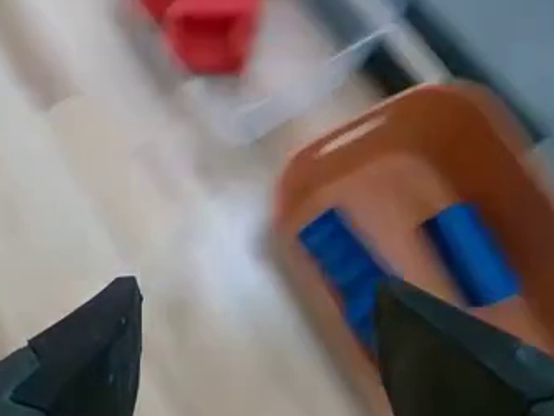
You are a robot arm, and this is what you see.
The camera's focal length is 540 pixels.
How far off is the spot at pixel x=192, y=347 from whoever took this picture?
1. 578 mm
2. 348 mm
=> 2
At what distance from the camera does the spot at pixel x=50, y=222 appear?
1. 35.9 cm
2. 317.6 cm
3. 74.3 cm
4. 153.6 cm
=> 1
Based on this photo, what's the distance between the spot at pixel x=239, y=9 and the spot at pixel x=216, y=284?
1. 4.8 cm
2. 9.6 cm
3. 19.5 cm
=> 3
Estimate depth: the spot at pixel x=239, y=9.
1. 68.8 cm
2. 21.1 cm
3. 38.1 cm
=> 3
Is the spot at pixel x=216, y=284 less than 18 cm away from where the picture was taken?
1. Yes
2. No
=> 2
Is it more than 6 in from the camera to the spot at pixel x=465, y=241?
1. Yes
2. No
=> 1
